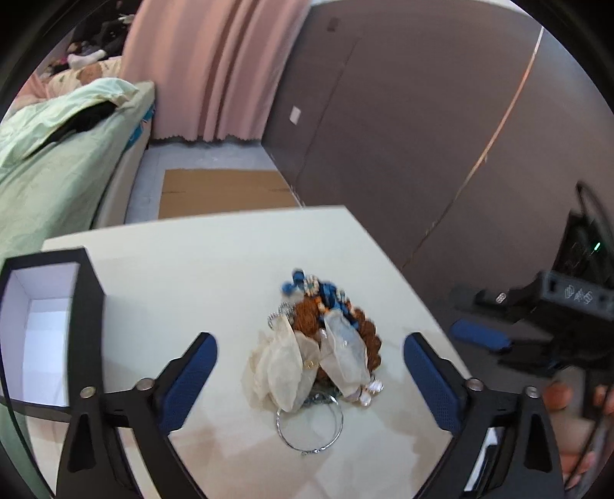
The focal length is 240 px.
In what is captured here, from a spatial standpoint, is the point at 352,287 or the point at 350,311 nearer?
the point at 350,311

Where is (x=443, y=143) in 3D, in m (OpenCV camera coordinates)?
(0.366, -0.335, 0.501)

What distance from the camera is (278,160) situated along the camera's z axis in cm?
135.8

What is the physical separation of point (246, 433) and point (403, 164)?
0.741 m

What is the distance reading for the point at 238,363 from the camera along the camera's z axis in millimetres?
165

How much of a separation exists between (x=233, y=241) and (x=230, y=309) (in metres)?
0.085

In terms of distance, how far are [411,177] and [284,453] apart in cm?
70.6

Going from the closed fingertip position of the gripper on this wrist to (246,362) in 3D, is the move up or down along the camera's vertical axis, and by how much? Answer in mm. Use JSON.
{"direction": "down", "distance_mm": 39}

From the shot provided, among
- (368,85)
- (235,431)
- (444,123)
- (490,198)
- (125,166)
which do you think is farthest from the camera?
(368,85)

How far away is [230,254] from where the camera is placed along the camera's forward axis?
0.768 ft

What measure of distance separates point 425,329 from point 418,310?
0.090 ft

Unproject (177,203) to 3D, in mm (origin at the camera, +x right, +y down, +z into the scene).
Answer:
(-575, -277, 894)

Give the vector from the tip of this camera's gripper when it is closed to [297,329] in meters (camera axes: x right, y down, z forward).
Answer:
(-0.008, 0.012, 0.040)

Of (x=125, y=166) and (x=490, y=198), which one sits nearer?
(x=490, y=198)

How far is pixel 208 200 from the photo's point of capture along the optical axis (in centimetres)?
97.3

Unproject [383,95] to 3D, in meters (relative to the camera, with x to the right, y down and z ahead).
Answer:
(0.260, -0.594, 0.630)

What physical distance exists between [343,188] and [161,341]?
2.809ft

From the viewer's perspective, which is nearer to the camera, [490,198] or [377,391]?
[377,391]

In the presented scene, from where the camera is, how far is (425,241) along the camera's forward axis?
23.87 inches

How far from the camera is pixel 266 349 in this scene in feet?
0.538

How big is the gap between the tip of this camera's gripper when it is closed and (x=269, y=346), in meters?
0.051

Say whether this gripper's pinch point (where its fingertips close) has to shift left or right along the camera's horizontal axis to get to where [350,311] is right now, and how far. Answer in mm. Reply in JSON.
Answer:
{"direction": "right", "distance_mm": 37}

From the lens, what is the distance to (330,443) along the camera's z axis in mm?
140

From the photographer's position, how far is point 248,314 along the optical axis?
19.7 centimetres

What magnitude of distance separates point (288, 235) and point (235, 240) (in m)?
0.065

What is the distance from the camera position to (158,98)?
919 mm

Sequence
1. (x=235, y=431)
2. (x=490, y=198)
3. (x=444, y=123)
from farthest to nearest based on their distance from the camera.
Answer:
1. (x=444, y=123)
2. (x=490, y=198)
3. (x=235, y=431)
